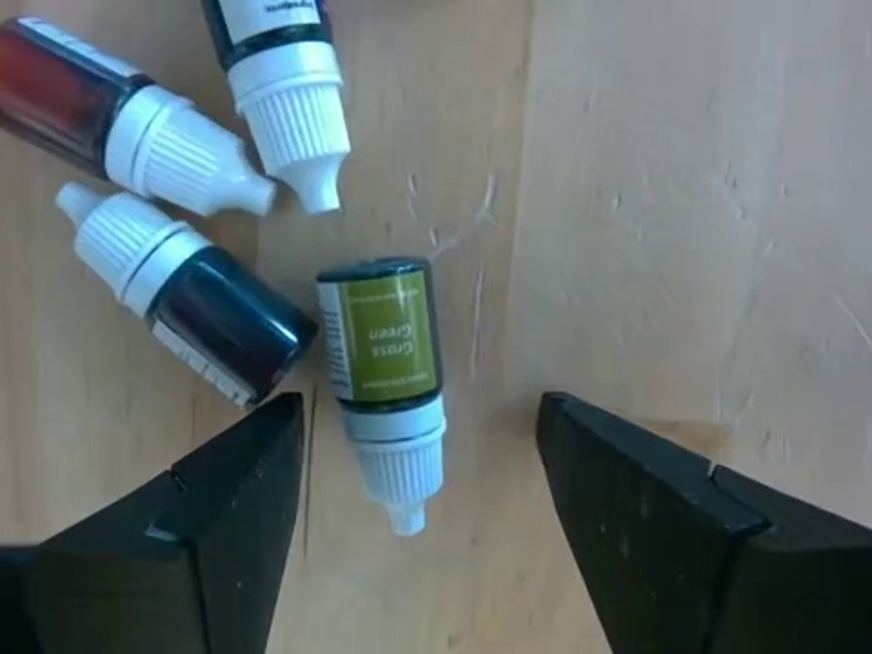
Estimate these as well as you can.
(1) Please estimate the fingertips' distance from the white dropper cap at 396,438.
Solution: 1.4 centimetres
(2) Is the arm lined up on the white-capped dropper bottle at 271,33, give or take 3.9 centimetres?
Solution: no
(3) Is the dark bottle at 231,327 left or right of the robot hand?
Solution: left
